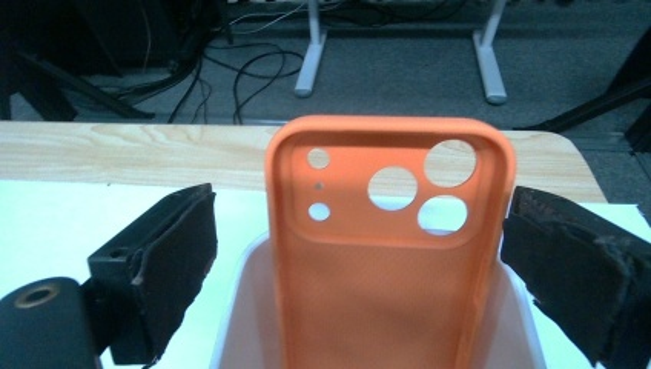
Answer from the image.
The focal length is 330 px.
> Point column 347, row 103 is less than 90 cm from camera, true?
no
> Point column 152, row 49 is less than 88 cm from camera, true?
no
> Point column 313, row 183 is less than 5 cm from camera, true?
no
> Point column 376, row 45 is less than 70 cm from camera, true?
no
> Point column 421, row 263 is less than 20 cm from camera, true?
yes
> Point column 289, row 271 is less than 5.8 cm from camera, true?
no
